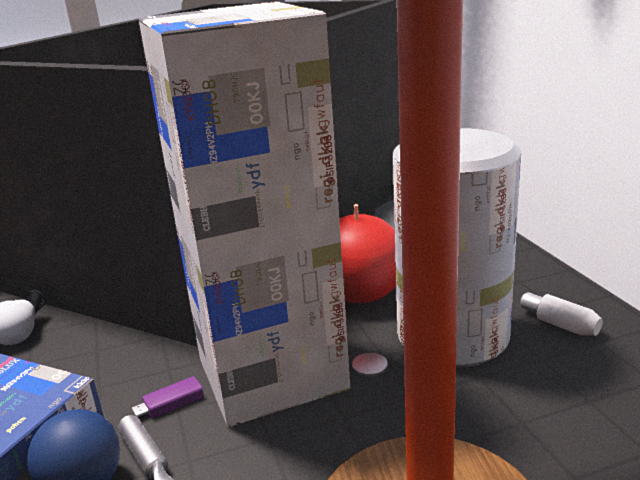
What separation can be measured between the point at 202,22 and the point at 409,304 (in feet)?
0.482

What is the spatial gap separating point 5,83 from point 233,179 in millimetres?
196

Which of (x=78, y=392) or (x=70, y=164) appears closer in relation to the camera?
(x=78, y=392)

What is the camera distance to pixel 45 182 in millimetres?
416

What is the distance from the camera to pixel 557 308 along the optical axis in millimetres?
394

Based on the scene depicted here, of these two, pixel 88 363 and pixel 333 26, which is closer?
pixel 88 363

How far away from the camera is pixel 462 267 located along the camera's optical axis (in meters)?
0.340

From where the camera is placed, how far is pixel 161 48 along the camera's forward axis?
26.3cm

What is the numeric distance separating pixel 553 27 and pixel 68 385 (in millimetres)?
787

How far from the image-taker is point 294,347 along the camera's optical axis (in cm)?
33.6

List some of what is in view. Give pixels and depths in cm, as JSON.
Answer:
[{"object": "plug", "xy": [563, 314], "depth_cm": 39.0}, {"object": "box", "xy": [254, 198], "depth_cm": 29.7}]

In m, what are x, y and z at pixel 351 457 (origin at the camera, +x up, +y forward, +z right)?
(-0.100, 0.304, 0.015)

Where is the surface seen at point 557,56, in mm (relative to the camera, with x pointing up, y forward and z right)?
(247, 886, 319)

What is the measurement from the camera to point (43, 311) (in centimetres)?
46.4

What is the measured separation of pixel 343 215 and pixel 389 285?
0.123 metres

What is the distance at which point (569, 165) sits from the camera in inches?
35.73

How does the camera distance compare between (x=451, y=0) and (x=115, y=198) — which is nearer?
(x=451, y=0)

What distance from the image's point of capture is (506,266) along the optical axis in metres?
0.351
